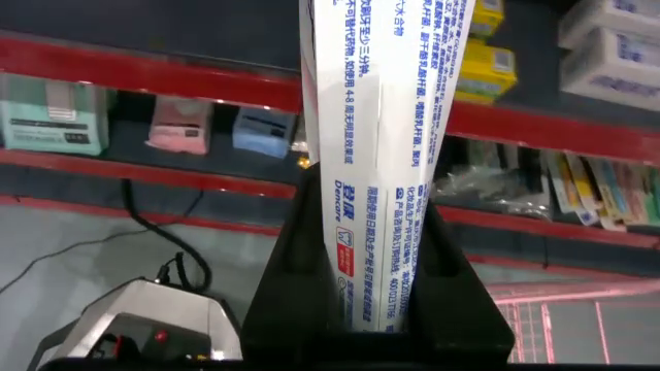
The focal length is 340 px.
Can you tell me whether the spot at (41, 179) or the spot at (78, 165) is closer to the camera?
1. the spot at (78, 165)
2. the spot at (41, 179)
1
In this picture, how far from the camera is the spot at (528, 194)?
1. 36.0cm
2. 73.5cm
2
whats closer to the camera the spot at (524, 238) or the spot at (35, 42)
1. the spot at (524, 238)
2. the spot at (35, 42)
2
Need to know the nearer one: the spot at (48, 51) or the spot at (133, 270).
1. the spot at (133, 270)
2. the spot at (48, 51)
2
Work out how far the spot at (41, 179) is from the spot at (528, 194).
1. 84.3cm
2. 136.9cm
3. 51.9cm
2
Distance of the spot at (524, 238) relative to the spot at (35, 42)?
1. 452.1cm
2. 240.4cm
3. 127.8cm
4. 850.4cm
3
